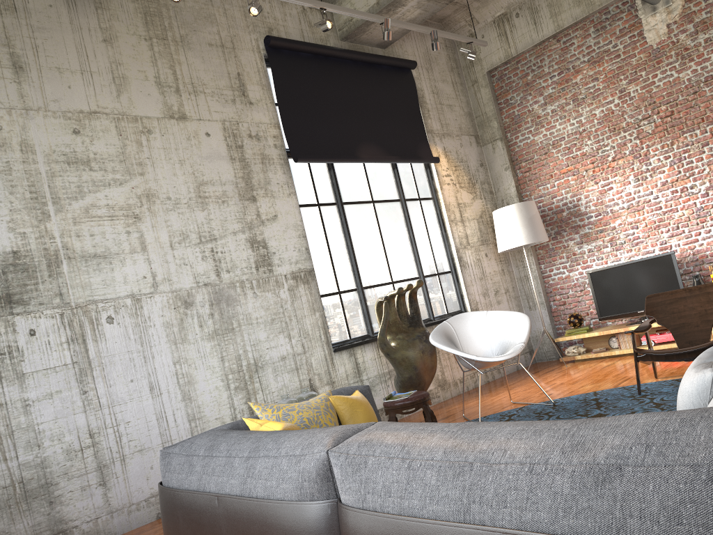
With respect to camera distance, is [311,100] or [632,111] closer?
[311,100]

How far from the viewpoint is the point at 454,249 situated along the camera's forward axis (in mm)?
8426

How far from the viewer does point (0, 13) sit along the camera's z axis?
5.06 m

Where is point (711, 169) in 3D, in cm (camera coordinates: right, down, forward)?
(417, -138, 725)

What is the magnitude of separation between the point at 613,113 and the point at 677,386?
13.5ft

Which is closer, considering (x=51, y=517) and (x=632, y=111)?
(x=51, y=517)

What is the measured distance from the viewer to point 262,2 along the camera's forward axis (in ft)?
22.9

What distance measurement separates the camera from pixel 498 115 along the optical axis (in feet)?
29.9

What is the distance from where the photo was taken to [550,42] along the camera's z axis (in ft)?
27.8

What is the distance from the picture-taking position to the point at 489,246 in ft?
29.4

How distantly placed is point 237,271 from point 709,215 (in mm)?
5545

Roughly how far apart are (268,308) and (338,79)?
3096 millimetres

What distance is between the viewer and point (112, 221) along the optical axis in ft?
17.5

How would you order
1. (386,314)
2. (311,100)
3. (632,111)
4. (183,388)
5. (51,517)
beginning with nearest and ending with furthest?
(51,517) → (183,388) → (386,314) → (311,100) → (632,111)

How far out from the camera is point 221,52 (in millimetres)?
6471

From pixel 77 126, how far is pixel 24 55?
2.22ft

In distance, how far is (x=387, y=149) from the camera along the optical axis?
7858 mm

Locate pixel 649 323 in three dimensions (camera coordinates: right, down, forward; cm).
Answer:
(276, 34, 581)

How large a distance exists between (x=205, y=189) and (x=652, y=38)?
5.66 metres

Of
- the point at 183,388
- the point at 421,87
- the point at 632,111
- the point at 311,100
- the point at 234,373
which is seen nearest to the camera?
the point at 183,388

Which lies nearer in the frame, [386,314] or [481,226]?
[386,314]

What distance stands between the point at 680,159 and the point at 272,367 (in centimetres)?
547

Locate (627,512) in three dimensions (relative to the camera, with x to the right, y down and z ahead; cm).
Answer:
(53, 44, 120)
